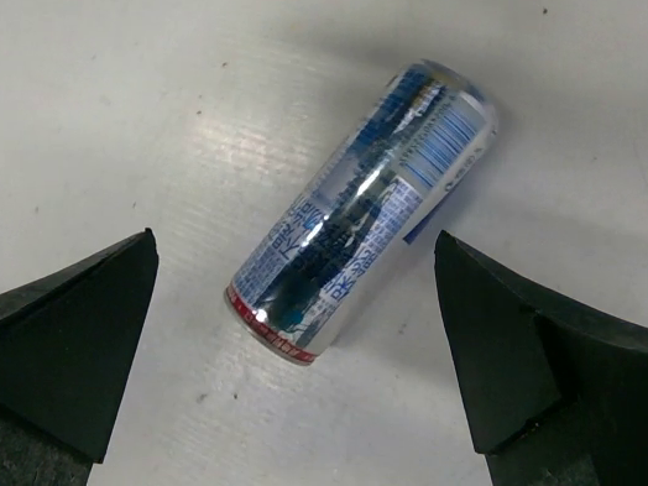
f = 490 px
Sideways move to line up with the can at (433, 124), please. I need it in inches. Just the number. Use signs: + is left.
-2.0

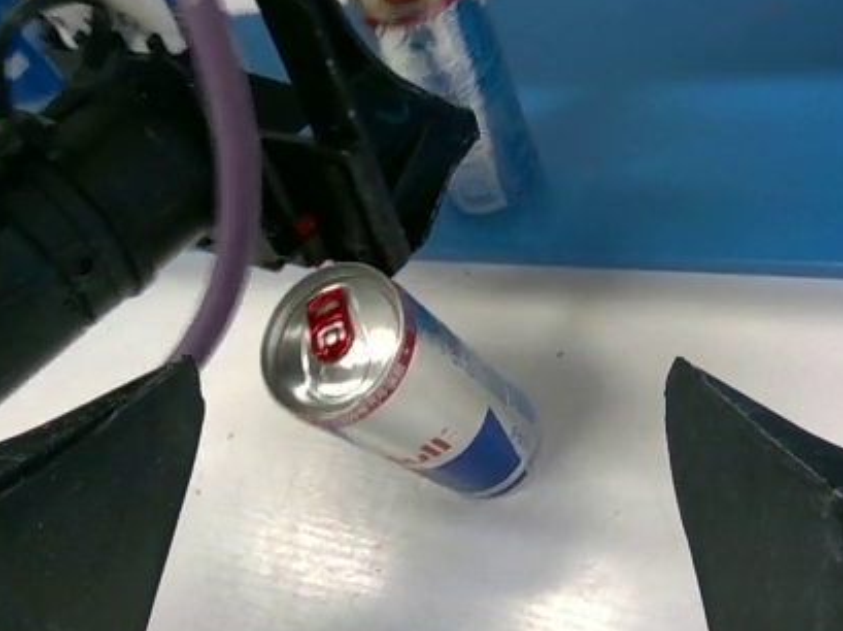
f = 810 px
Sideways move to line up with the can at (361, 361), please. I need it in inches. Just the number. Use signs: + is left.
1.0

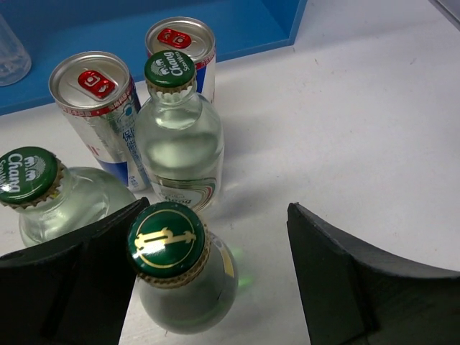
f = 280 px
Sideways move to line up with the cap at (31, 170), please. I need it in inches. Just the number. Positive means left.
3.0

